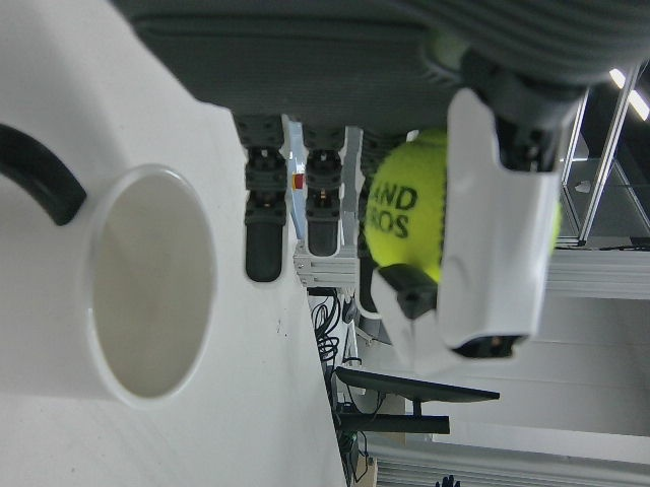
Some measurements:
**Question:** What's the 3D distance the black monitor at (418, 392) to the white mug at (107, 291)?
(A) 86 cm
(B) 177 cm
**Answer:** (A)

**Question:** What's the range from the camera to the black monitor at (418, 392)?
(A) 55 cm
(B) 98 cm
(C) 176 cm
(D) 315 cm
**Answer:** (B)

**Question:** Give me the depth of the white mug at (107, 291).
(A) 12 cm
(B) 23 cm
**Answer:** (B)

